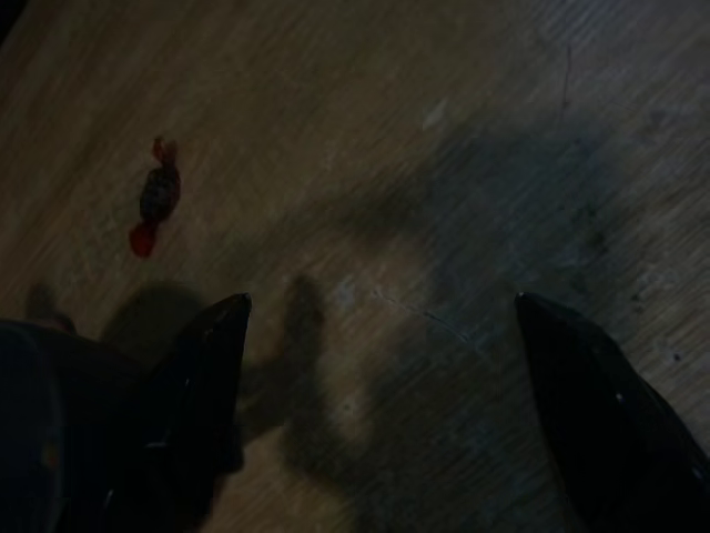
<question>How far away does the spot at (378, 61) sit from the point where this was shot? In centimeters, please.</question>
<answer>about 17 centimeters</answer>
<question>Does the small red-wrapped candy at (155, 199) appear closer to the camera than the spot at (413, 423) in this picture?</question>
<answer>no</answer>
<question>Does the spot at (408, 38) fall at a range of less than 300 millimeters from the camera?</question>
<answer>yes</answer>
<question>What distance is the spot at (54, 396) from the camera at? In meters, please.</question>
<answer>about 0.12 meters</answer>
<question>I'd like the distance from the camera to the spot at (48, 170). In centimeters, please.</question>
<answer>about 30 centimeters</answer>
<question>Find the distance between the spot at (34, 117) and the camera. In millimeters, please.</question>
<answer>about 334 millimeters</answer>
